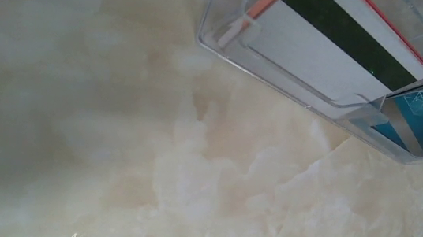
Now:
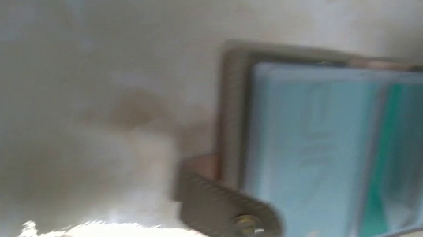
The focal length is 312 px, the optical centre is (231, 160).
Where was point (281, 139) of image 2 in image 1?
out of view
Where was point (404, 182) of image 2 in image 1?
out of view
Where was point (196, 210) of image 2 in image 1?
out of view
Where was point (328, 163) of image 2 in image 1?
out of view
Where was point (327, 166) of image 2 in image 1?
out of view
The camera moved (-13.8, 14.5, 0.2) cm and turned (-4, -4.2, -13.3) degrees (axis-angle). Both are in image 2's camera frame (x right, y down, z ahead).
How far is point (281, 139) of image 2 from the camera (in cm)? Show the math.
In image 1: out of view, so can't triangulate
Estimated depth ≈ 12.6 cm
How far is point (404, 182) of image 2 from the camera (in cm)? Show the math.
In image 1: out of view, so can't triangulate
Estimated depth ≈ 17.5 cm
